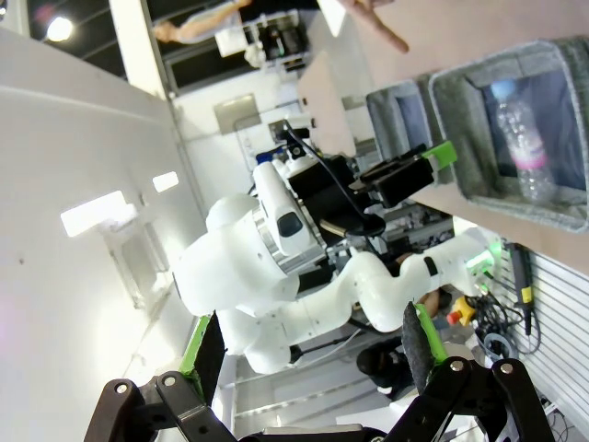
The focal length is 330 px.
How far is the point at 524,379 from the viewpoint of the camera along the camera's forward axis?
0.255 ft

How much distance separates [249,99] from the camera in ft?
18.473

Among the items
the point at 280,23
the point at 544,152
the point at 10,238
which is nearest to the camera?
the point at 544,152

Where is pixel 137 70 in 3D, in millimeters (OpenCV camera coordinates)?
(-2492, -2568, 4639)

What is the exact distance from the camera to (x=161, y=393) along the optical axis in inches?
3.67

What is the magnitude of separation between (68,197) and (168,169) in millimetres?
2543

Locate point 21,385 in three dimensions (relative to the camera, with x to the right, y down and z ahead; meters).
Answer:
(-1.285, 0.742, 1.093)

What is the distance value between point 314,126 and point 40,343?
2.271 m

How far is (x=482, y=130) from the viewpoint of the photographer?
495mm

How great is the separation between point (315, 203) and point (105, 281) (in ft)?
7.725

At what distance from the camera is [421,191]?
0.868 metres

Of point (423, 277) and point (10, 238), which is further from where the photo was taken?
point (10, 238)

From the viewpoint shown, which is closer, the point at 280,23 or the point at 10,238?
the point at 10,238

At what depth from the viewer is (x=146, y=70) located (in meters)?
4.679

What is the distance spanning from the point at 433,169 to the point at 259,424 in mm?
4094

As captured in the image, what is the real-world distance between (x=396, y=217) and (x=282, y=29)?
381.3 centimetres

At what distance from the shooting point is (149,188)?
364.1cm

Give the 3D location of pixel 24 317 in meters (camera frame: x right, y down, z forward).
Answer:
(-1.375, 0.452, 1.297)

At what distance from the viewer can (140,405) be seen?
0.297 ft

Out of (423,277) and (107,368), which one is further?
(107,368)

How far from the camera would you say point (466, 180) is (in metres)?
0.522

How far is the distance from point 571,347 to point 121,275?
108.85 inches

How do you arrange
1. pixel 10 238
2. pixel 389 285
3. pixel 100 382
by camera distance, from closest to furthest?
pixel 389 285, pixel 10 238, pixel 100 382
